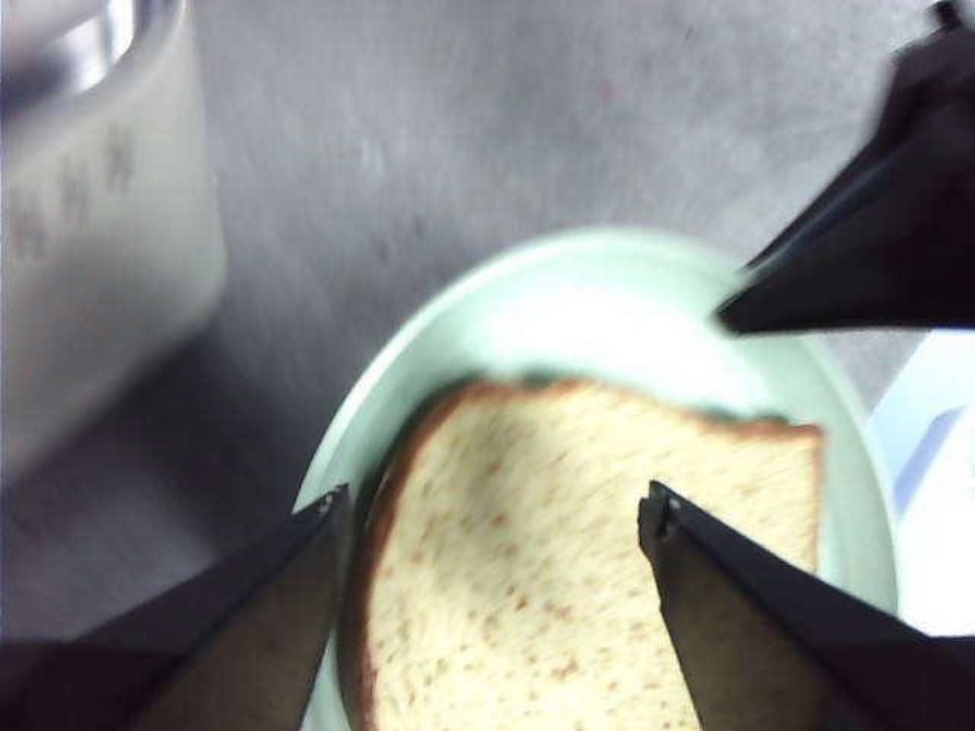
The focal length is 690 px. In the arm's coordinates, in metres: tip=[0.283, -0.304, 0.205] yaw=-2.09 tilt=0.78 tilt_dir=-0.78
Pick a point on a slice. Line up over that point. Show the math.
Slice: at (533, 611)
Spot straight below the gripper: (436, 554)
Error right in the picture ≈ 0.030 m
Error up in the picture ≈ -0.015 m
Picture right, in the arm's axes = (cos(yaw), sin(yaw)) = (cos(-2.09), sin(-2.09)) = (-0.496, -0.868)
Picture up, in the arm's axes = (-sin(yaw), cos(yaw)) = (0.868, -0.496)
Move = error right × picture right + error up × picture up = 0.030 × (-0.496, -0.868) + (-0.015) × (0.868, -0.496) = (-0.028, -0.019) m
New position = tip + move = (0.283, -0.304) + (-0.028, -0.019) = (0.255, -0.323) m
Distance to move = √((-0.028)² + (-0.019)²) = 0.034 m
Lined up before the move (within 0.02 m)? 0.034 ≥ 0.02, so no
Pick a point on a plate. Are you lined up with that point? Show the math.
Plate: at (608, 306)
Spot straight below the gripper: (436, 554)
Error right in the picture ≈ 0.053 m
Error up in the picture ≈ 0.080 m
Picture right, in the arm's axes = (cos(yaw), sin(yaw)) = (cos(-2.09), sin(-2.09)) = (-0.496, -0.868)
Picture up, in the arm's axes = (-sin(yaw), cos(yaw)) = (0.868, -0.496)
Move = error right × picture right + error up × picture up = 0.053 × (-0.496, -0.868) + 0.080 × (0.868, -0.496) = (0.043, -0.086) m
New position = tip + move = (0.283, -0.304) + (0.043, -0.086) = (0.326, -0.390) m
Distance to move = √(0.043² + (-0.086)²) = 0.096 m
Lined up (within 0.02 m)? 0.096 ≥ 0.02, so no
